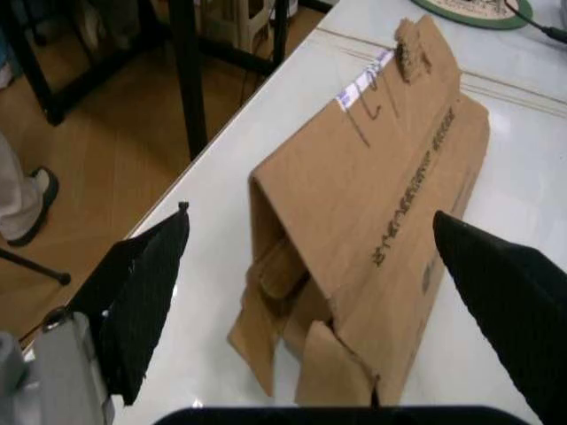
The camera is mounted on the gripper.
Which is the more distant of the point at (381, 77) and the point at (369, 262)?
point at (381, 77)

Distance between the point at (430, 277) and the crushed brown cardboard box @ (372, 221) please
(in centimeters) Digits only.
4.3

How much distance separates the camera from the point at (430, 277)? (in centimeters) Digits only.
14.8

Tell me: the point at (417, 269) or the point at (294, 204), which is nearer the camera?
point at (294, 204)

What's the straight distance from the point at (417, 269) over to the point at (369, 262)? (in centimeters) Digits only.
2.9

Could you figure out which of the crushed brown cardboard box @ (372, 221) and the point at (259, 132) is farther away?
point at (259, 132)

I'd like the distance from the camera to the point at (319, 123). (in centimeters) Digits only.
13.5

